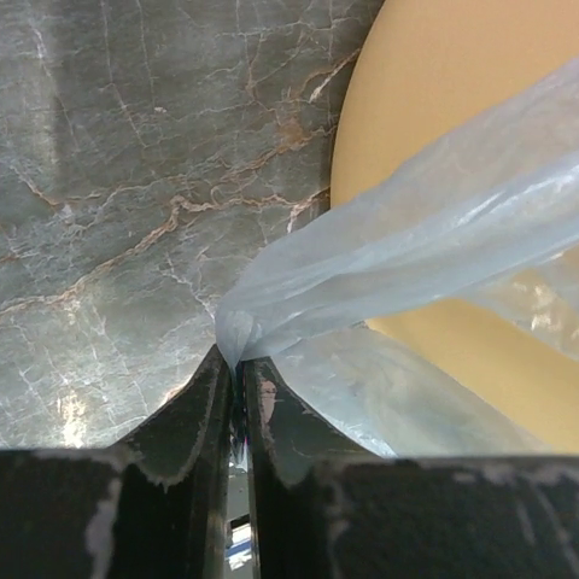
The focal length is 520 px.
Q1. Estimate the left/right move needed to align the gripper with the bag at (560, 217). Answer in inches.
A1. Maybe 3.1 in right.

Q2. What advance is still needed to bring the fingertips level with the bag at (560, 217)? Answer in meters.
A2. It's 0.013 m.

